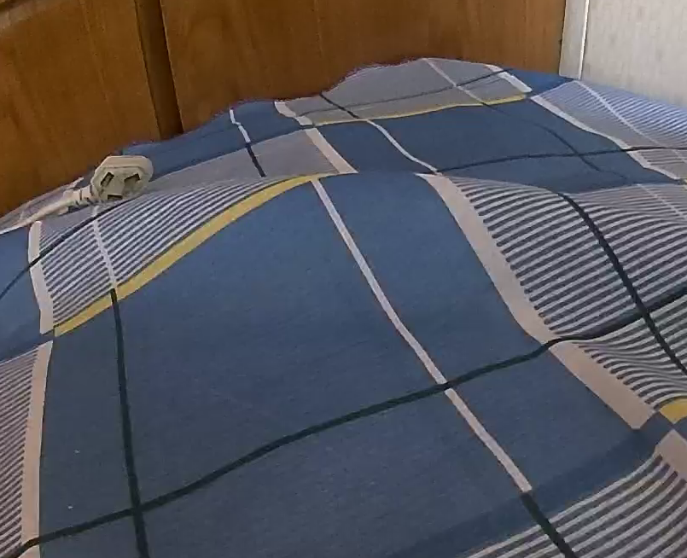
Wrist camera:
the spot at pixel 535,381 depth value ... 14 cm
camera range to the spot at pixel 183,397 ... 16 cm
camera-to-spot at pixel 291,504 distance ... 12 cm
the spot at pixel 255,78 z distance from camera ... 42 cm
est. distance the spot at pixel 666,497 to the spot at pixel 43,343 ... 23 cm
